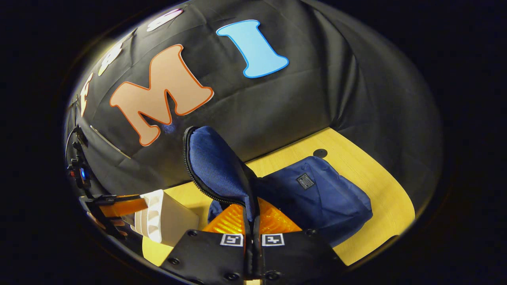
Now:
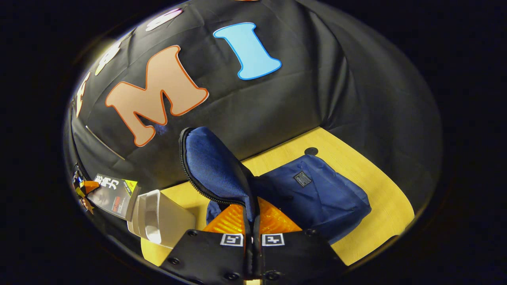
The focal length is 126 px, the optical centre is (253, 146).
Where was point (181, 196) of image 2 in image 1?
[186, 196]
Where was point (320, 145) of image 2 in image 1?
[330, 146]
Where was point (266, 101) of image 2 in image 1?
[274, 101]
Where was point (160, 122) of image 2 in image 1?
[165, 121]
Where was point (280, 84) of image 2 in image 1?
[287, 83]
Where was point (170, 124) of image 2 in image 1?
[175, 123]
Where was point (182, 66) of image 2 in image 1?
[186, 65]
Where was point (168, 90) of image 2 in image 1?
[172, 89]
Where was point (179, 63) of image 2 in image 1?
[182, 63]
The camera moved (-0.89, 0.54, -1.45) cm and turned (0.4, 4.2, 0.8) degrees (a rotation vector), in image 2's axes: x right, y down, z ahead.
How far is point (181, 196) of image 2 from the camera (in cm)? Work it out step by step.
In image 1: (186, 196)
Lens distortion: too large to triangulate
Depth ≈ 50.7 cm
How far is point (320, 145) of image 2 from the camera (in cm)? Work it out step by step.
In image 1: (330, 146)
Lens distortion: too large to triangulate
Depth ≈ 41.2 cm
